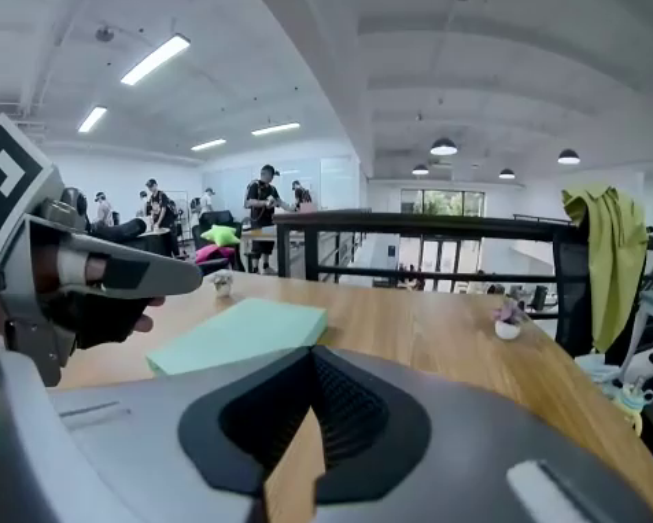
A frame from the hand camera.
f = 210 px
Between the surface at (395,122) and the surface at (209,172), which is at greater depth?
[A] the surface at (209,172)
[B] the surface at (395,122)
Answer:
[A] the surface at (209,172)
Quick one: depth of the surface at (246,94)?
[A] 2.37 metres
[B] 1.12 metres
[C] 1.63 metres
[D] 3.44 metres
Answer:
[D] 3.44 metres
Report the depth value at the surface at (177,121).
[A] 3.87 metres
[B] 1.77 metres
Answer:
[A] 3.87 metres
